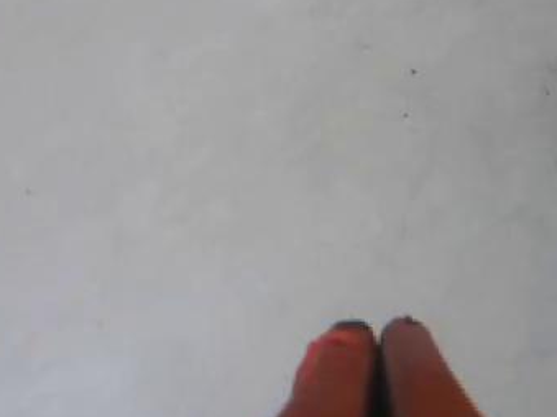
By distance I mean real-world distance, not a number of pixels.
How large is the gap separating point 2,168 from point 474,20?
15.7cm

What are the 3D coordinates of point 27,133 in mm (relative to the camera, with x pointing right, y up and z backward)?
(-79, 24, -269)

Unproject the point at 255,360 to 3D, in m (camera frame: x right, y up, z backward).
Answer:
(-0.007, -0.047, -0.258)

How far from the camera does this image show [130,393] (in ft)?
0.86

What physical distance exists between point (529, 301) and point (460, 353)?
0.03 meters

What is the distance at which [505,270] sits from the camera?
24.7 centimetres

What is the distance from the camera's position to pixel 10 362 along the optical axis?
0.27m

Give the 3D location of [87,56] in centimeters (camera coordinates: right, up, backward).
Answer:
(-6.1, 4.9, -26.8)

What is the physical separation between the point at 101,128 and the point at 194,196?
0.04m

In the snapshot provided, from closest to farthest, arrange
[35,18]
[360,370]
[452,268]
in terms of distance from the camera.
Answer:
[360,370] < [452,268] < [35,18]

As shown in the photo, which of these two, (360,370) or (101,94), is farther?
(101,94)

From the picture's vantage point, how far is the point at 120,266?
26.5 cm

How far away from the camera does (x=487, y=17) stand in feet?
0.81

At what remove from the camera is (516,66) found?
0.25 meters

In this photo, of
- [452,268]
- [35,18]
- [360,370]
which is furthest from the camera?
[35,18]

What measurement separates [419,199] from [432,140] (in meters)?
0.02

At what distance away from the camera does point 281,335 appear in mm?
257

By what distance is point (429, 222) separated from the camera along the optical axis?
250 millimetres

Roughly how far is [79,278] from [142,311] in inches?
0.88

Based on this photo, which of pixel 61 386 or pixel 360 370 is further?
pixel 61 386

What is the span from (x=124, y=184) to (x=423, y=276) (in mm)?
99

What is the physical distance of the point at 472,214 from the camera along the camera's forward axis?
0.815 ft

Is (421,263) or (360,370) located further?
(421,263)
